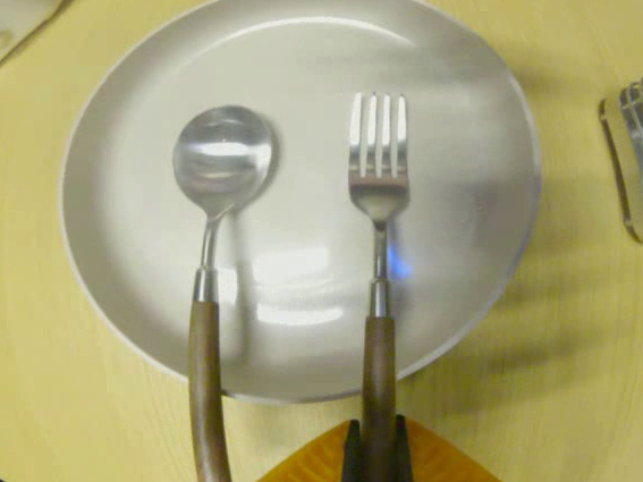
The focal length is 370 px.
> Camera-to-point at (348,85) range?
15.9 centimetres
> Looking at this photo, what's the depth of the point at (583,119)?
15.8 centimetres
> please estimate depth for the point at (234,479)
15.8 centimetres
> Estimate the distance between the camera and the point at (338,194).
15.8 centimetres
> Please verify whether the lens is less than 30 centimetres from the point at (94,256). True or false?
true
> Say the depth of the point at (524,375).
14.7 centimetres
